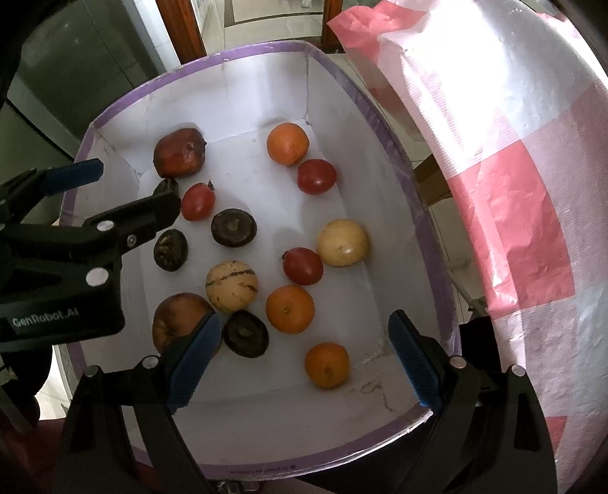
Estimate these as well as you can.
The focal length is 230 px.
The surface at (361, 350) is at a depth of 0.202m.
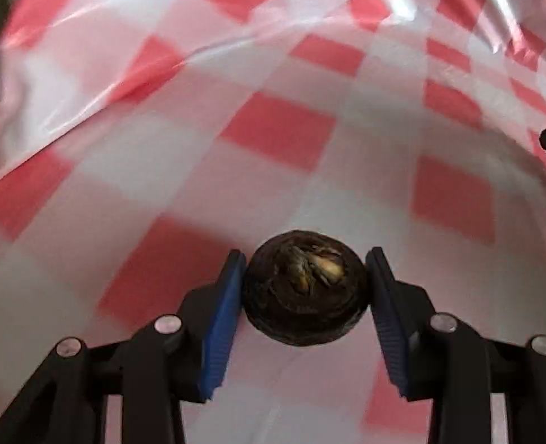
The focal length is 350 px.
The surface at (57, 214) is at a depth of 0.147m.
